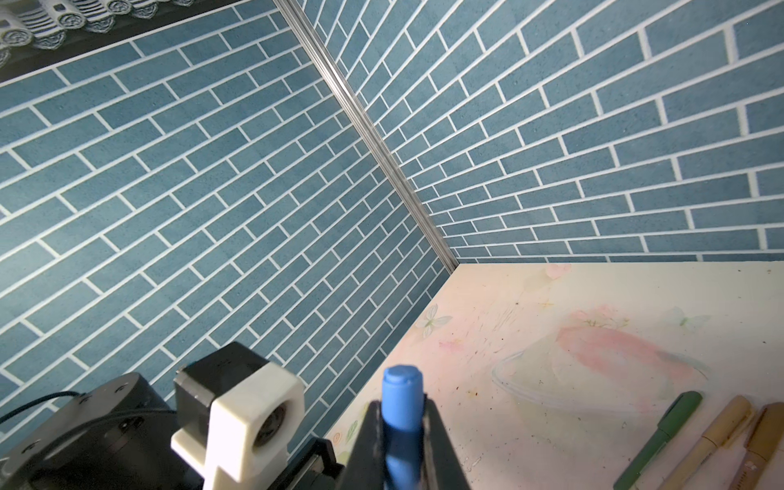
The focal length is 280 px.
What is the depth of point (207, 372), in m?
0.12
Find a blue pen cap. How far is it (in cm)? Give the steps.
Position in the image: (401, 386)
Edge pixels: (381, 397), (423, 399)
Span in the image = sqrt((423 - 381)**2 + (399 - 397)**2) = 42 px
Real span ~ 1.2 cm
Distance from the camera = focal length * real span / span in the image = 280 * 1.2 / 42 = 8.0 cm
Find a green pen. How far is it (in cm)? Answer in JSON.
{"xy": [684, 405], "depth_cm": 30.7}
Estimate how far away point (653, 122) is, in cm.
37.0
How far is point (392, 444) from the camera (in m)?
0.08
